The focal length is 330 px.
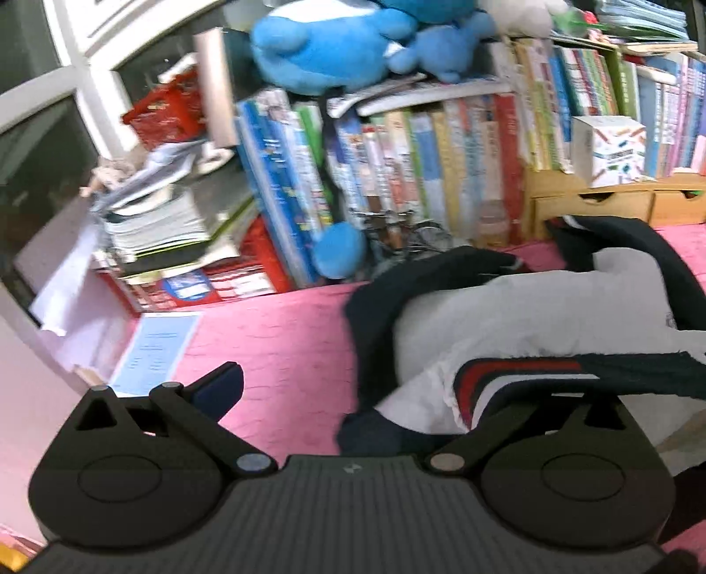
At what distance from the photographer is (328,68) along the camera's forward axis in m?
0.265

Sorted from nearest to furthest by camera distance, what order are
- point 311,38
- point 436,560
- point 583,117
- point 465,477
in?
1. point 436,560
2. point 465,477
3. point 311,38
4. point 583,117

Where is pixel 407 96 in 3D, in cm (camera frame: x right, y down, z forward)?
(6.0, -21.0, 30.0)

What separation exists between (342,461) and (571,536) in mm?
47

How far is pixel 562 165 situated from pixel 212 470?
50.1cm

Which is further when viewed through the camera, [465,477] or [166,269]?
[166,269]

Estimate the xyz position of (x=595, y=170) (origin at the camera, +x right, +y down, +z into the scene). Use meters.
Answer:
(0.343, -0.177, 0.348)

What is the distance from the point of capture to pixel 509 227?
0.418 meters

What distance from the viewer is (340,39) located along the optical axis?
0.804 ft

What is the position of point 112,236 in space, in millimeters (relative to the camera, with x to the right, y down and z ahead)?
(-322, -81, 359)

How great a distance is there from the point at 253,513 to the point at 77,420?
6.1cm

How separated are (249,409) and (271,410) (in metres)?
0.028

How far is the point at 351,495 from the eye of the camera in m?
0.052

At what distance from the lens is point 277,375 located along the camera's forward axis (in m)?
0.367

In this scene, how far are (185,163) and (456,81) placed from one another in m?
0.321

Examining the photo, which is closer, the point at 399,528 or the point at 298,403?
the point at 399,528

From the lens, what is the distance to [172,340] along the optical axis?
0.460m

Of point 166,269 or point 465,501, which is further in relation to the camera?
point 166,269

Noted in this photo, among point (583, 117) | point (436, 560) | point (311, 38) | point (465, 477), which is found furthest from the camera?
point (583, 117)

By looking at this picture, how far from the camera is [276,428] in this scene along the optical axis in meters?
0.316

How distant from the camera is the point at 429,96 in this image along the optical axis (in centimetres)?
30.0

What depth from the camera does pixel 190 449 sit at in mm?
62
